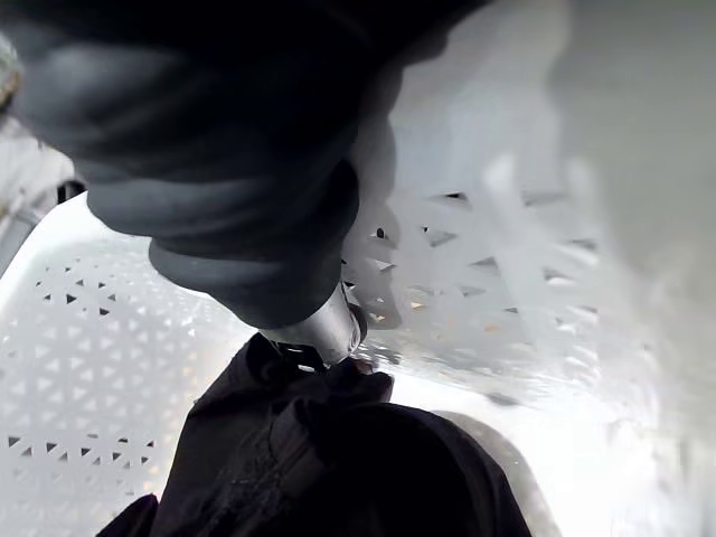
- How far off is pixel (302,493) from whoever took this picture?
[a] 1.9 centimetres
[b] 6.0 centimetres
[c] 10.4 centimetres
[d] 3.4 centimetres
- [c]
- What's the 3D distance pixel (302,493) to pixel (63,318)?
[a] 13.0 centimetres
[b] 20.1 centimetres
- [b]
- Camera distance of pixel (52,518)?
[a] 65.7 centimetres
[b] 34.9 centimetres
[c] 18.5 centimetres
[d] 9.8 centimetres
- [c]
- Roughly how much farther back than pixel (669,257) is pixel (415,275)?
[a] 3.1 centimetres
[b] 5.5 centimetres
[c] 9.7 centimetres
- [a]
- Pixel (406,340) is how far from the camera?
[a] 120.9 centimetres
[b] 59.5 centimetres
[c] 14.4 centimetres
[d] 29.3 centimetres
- [c]
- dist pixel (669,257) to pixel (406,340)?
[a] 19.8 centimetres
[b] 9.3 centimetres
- [b]
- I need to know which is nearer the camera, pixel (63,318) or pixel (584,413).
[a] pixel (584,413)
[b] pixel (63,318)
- [a]
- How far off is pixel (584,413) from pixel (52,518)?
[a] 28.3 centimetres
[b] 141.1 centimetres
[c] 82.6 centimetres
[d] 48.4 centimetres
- [a]
